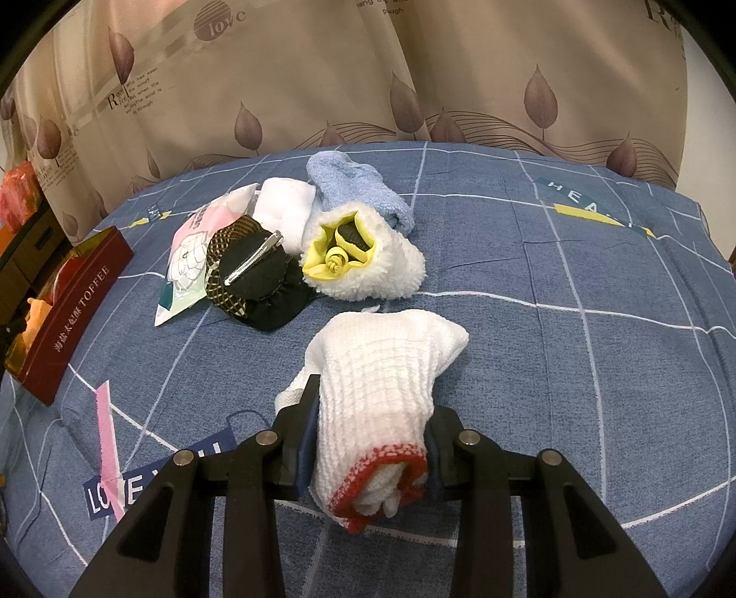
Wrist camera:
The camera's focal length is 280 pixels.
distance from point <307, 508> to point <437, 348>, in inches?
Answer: 3.3in.
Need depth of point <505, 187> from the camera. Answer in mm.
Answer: 236mm.
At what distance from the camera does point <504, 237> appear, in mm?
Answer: 188mm.
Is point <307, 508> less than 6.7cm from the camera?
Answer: Nope.
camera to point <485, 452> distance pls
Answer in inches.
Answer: 2.6in.
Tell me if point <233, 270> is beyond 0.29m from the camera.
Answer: Nope.
